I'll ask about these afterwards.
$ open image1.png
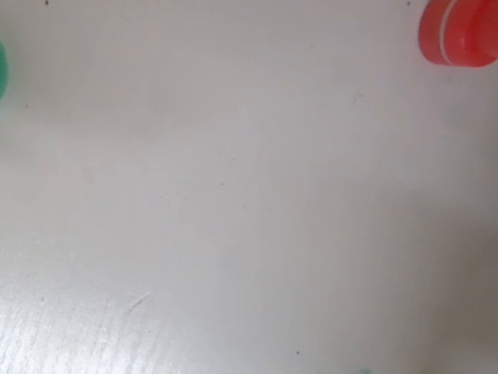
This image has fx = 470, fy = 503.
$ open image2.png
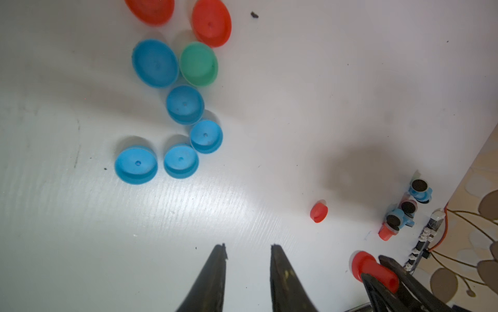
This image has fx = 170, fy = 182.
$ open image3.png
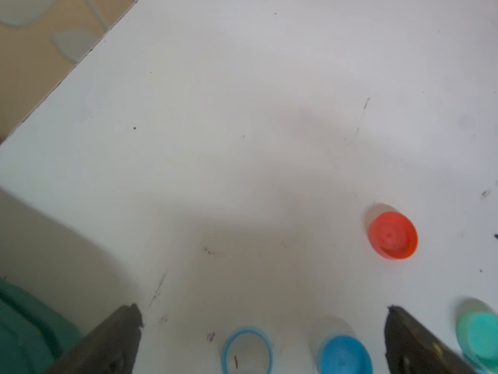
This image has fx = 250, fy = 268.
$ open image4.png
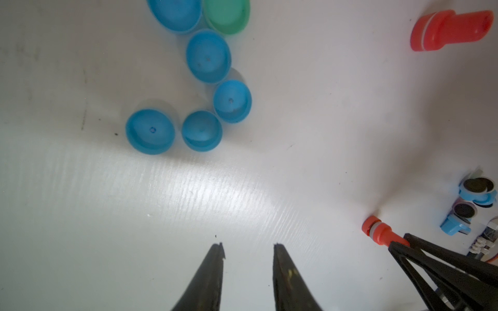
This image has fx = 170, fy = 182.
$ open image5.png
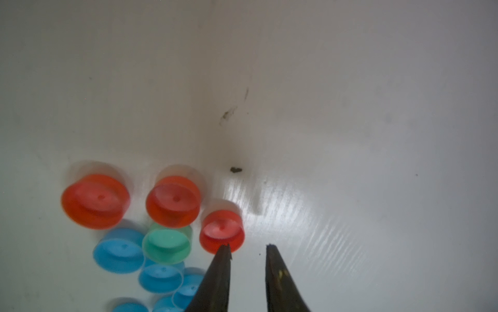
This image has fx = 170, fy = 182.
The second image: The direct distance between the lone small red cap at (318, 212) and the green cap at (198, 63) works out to 8.9 in.
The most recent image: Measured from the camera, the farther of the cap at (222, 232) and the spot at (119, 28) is the cap at (222, 232).
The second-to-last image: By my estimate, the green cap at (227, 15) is 3.9 in from the camera.
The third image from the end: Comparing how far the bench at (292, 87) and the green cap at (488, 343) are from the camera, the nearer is the green cap.
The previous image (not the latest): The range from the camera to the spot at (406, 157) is 8.3 in.
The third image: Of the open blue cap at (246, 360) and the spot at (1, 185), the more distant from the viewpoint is the spot at (1, 185).
